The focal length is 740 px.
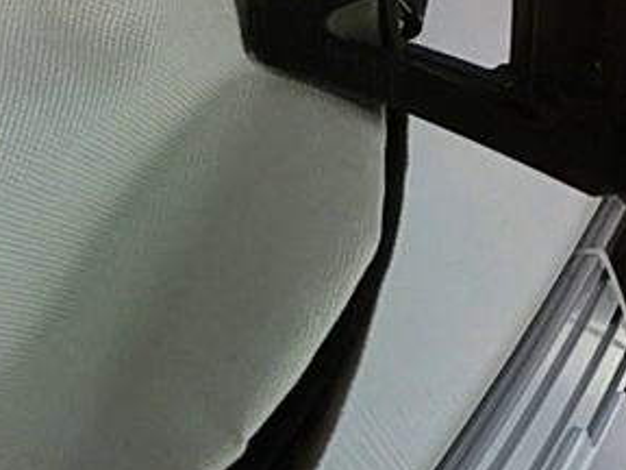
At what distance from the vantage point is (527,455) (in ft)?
1.242

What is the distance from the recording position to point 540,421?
388 millimetres

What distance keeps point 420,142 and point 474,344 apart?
10.5 centimetres

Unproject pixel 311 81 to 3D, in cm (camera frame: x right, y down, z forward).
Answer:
(0.0, -3.0, 14.6)

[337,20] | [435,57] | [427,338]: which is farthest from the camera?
[427,338]

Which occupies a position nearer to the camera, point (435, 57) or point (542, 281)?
point (435, 57)

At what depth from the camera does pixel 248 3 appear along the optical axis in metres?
0.138

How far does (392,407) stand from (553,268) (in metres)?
0.153

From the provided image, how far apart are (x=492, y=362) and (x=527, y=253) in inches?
2.64

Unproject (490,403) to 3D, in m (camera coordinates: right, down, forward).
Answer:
(0.093, 0.085, 0.370)

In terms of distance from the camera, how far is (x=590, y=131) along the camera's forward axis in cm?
13.7

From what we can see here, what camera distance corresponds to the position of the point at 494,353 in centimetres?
38.0

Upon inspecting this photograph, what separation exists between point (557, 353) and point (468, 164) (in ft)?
0.395

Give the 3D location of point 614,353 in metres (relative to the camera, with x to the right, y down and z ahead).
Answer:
(0.194, 0.072, 0.446)

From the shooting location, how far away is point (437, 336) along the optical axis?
0.350 metres

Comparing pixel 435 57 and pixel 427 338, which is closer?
pixel 435 57

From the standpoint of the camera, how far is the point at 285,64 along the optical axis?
0.144 m

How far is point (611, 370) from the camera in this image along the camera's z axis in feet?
1.458

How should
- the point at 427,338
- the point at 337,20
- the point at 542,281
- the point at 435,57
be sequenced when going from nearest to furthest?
the point at 337,20 → the point at 435,57 → the point at 427,338 → the point at 542,281

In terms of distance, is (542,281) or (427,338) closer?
(427,338)

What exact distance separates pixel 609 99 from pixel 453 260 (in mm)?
232

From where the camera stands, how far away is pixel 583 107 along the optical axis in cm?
13.7
